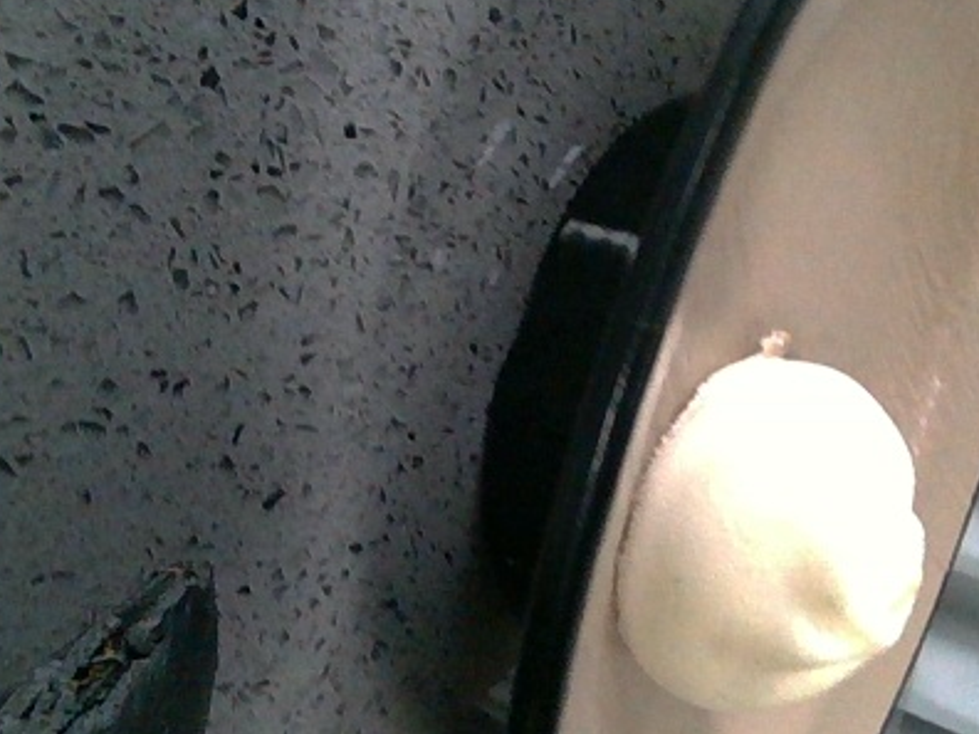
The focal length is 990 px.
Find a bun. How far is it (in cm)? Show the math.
Position in the image: (777, 525)
Edge pixels: (682, 697), (869, 394)
Size in the image = √((869 - 682)² + (697 - 394)²) = 356 px
True size ≈ 5.4 cm
Depth = focal length × true size / size in the image = 990 × 5.4 / 356 = 15.0 cm
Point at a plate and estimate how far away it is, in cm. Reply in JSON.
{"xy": [888, 142], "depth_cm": 20.1}
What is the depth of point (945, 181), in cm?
21.9
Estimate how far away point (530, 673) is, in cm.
8.5
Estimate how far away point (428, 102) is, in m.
0.12
